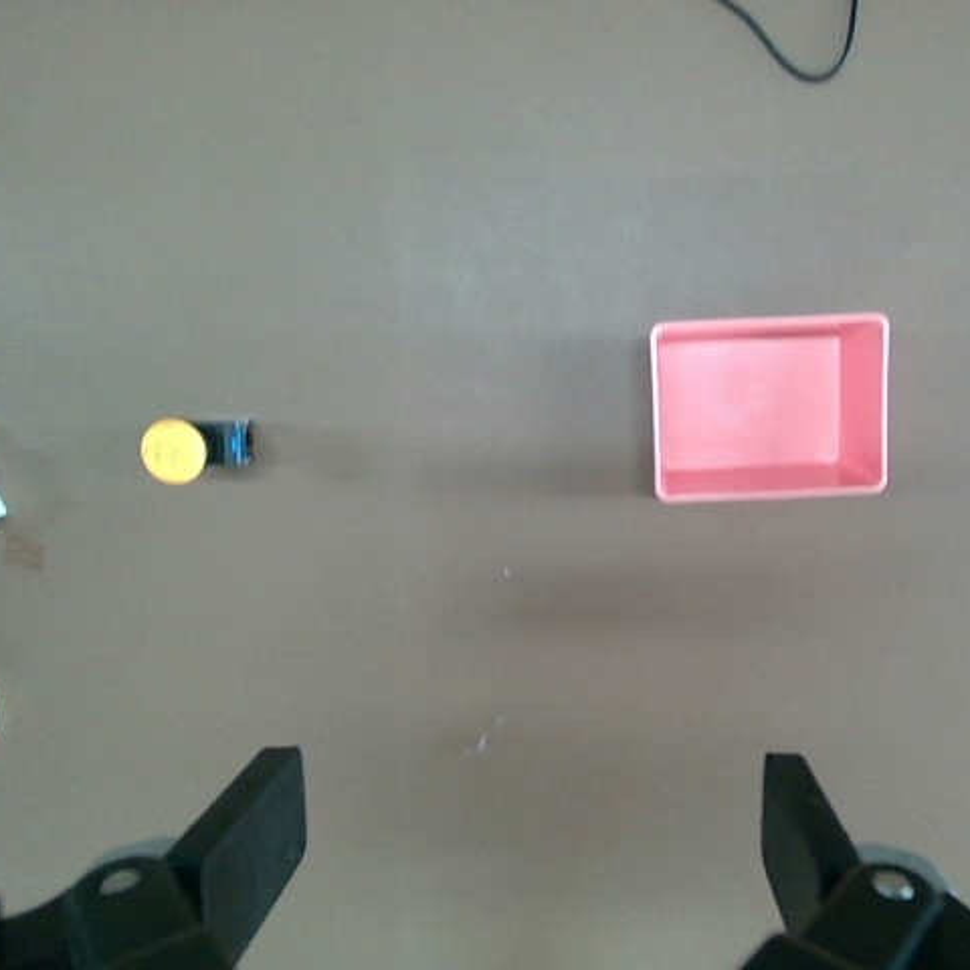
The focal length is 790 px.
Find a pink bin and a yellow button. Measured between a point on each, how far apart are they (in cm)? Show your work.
Pink bin: pixel (770, 403), depth: about 54.7 cm
Yellow button: pixel (172, 449), depth: about 47.0 cm
Gap in the image plane: about 38.0 cm
Depth gap = 54.7 - 47.0 = 7.7 cm
Straight-line distance = sqrt(gap in the image plane^2 + depth gap^2) = sqrt(38.0^2 + 7.7^2) = 38.8 cm
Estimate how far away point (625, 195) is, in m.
0.525
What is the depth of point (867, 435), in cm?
51.2
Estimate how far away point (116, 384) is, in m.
0.543
